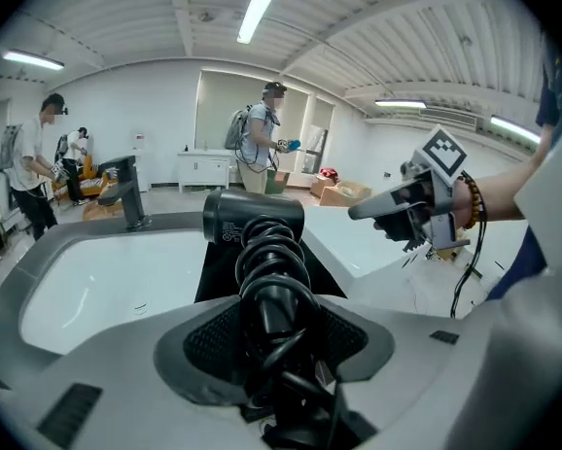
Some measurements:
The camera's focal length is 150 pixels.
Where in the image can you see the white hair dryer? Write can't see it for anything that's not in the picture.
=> can't see it
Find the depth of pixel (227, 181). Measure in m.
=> 2.88 meters
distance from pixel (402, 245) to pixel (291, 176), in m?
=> 3.51 meters
